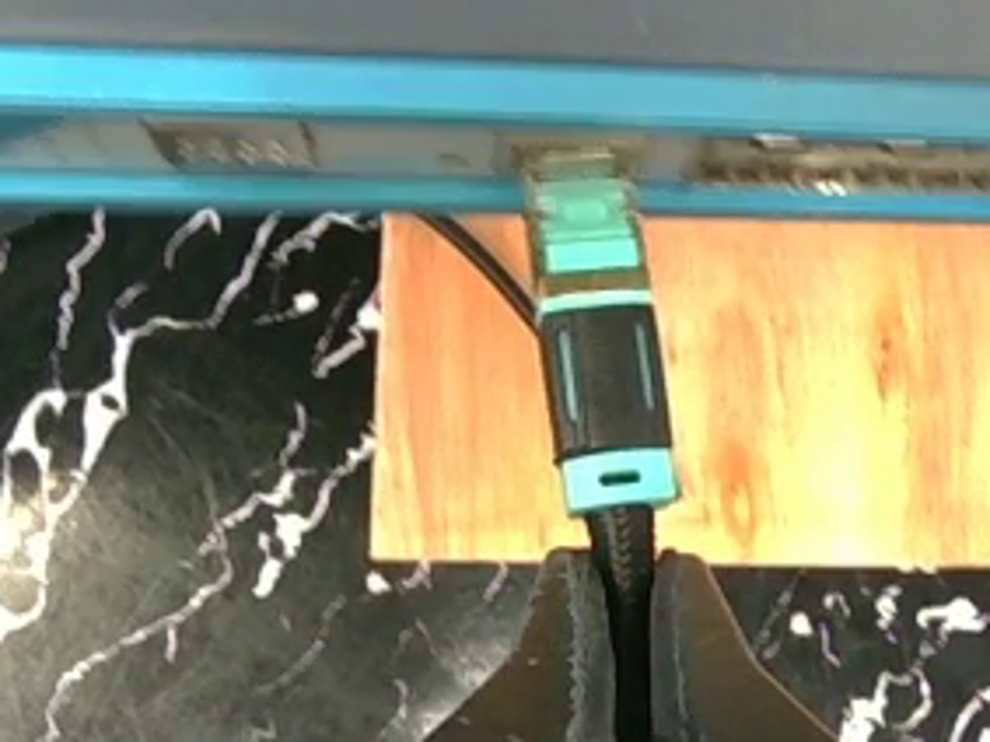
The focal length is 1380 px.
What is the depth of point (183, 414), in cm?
41.8
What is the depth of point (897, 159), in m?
0.150
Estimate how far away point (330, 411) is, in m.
0.427
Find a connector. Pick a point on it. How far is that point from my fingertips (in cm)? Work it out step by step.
Where the fingertips would meet: at (633, 586), depth: about 14.9 cm
Connector: at (592, 285), depth: about 13.2 cm
Ahead = object depth - fingertip depth = 13.2 - 14.9 = -1.7 cm
Right of the fingertips: about -0.4 cm
Down from the fingertips: about -3.1 cm
Straight-line distance = sqrt(ahead^2 + right^2 + down^2) = sqrt((-1.7)^2 + (-0.4)^2 + (-3.1)^2) = 3.6 cm
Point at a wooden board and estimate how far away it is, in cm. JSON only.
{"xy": [858, 365], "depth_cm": 44.8}
